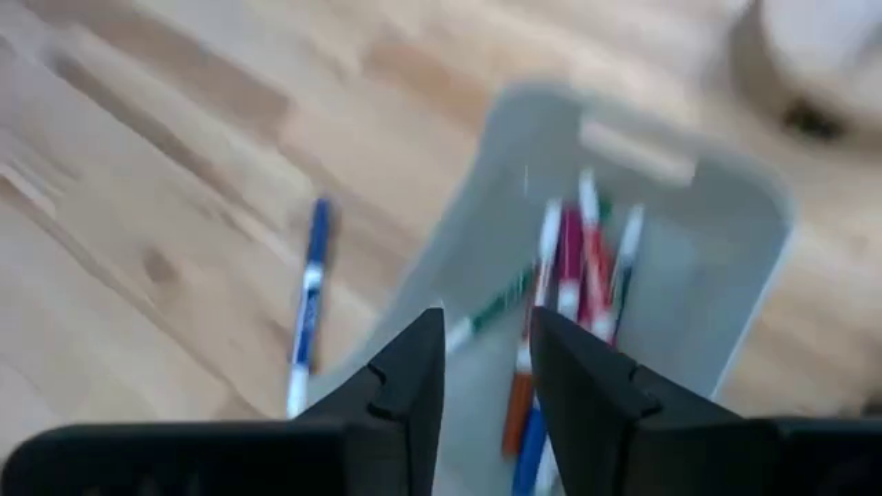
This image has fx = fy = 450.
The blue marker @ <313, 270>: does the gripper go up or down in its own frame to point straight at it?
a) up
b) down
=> b
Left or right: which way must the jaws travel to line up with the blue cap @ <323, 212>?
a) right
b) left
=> b
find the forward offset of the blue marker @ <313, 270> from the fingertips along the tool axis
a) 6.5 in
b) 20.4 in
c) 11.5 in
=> a
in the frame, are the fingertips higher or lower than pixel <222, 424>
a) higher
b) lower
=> a
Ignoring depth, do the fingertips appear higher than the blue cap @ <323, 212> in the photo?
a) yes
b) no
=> b
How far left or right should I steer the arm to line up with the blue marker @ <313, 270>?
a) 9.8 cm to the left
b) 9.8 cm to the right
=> a
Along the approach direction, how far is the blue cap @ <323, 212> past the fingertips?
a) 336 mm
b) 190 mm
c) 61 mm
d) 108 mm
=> b
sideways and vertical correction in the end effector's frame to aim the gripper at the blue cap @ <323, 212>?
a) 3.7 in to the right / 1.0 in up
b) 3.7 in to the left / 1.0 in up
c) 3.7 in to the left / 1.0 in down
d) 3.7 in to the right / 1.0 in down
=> c
